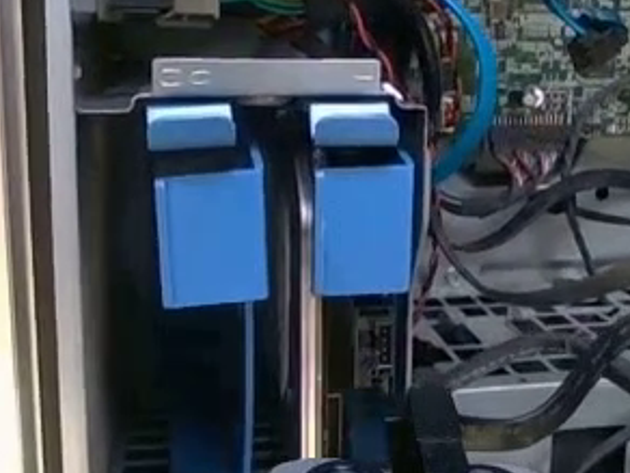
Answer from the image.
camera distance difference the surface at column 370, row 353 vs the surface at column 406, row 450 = 0.044 metres
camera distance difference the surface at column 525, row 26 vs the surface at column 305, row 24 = 0.067 metres
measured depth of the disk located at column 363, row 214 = 0.170 metres
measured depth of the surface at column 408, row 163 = 0.170 metres
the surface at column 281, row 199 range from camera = 0.174 metres
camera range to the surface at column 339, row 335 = 0.180 metres
